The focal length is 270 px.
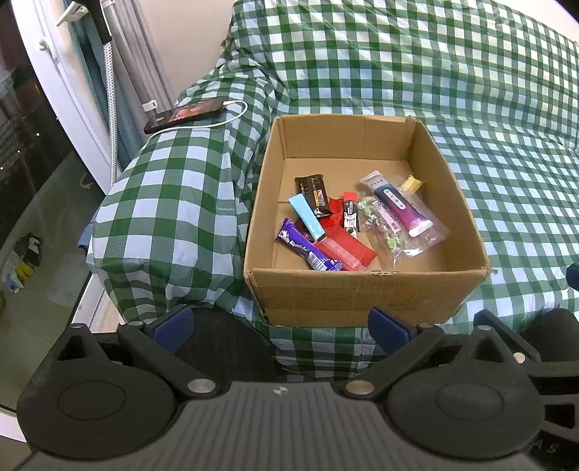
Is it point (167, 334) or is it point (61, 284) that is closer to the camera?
point (167, 334)

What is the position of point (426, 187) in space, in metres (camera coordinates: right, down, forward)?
(0.256, -0.098, 0.425)

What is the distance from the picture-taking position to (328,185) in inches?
19.15

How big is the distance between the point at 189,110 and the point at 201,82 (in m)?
0.23

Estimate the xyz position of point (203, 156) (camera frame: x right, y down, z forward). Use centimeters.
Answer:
(-12.4, -13.5, 39.8)

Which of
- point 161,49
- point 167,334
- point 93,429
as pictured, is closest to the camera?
point 93,429

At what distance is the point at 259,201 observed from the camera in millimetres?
347

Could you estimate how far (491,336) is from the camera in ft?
0.24

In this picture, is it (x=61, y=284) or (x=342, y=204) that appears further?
(x=61, y=284)

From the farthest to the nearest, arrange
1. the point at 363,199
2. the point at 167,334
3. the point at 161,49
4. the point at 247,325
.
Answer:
the point at 161,49 → the point at 363,199 → the point at 247,325 → the point at 167,334

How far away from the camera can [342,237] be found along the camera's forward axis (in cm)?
39.3

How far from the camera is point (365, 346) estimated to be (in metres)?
0.35

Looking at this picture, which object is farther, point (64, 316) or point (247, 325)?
point (64, 316)

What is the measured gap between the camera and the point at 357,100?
2.206ft

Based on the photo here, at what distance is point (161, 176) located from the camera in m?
0.35

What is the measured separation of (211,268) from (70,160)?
3.275 feet

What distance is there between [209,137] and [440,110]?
66.1 cm

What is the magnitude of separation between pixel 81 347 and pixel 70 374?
0.03 meters

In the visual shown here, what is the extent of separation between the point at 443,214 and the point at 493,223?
0.18 m

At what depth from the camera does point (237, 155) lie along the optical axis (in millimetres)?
463

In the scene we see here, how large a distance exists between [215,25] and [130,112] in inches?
16.96

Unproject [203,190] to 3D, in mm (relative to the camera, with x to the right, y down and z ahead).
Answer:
(-113, -75, 373)

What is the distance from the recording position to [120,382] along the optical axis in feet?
0.17
